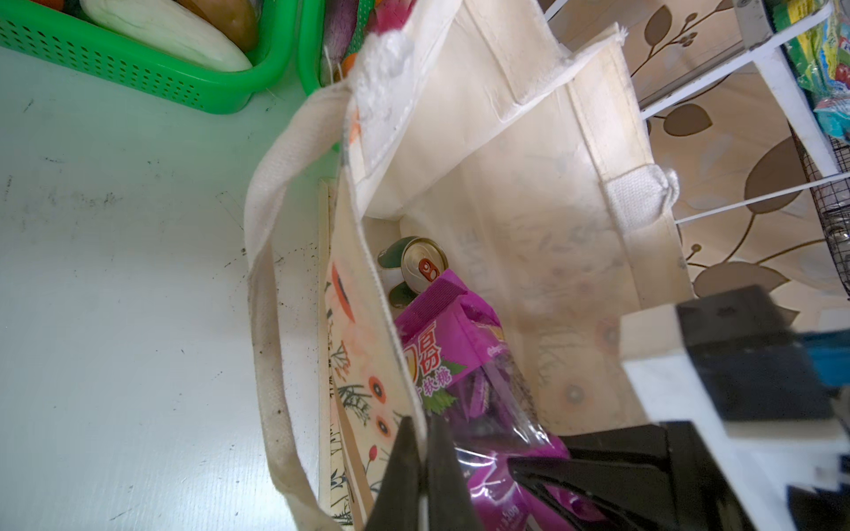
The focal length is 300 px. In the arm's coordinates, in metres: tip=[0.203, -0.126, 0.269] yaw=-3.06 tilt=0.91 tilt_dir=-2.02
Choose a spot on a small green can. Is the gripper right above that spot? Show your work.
Small green can: at (421, 266)
Where the gripper would land: (396, 427)
Error right in the picture ≈ 0.090 m
Error up in the picture ≈ 0.101 m
Picture right, in the arm's axes = (cos(yaw), sin(yaw)) = (cos(-3.06), sin(-3.06)) = (-0.997, -0.082)
Picture up, in the arm's axes = (-sin(yaw), cos(yaw)) = (0.082, -0.997)
Move = error right × picture right + error up × picture up = 0.090 × (-0.997, -0.082) + 0.101 × (0.082, -0.997) = (-0.081, -0.108) m
New position = tip + move = (0.203, -0.126) + (-0.081, -0.108) = (0.122, -0.234) m
Length of the move = √((-0.081)² + (-0.108)²) = 0.135 m
Lined up (within 0.02 m)? 0.135 ≥ 0.02, so no
